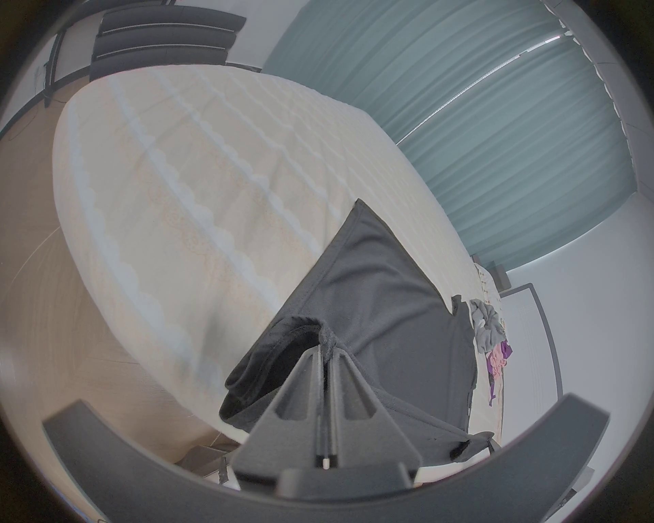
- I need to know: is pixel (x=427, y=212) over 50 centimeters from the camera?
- yes
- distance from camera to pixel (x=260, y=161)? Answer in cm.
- 19.3 centimeters
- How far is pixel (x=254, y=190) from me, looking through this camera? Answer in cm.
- 17.1 centimeters
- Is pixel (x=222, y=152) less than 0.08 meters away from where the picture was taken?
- no
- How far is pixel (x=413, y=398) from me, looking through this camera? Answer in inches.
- 7.8 inches
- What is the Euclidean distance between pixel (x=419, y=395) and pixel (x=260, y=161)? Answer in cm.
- 39.8 centimeters
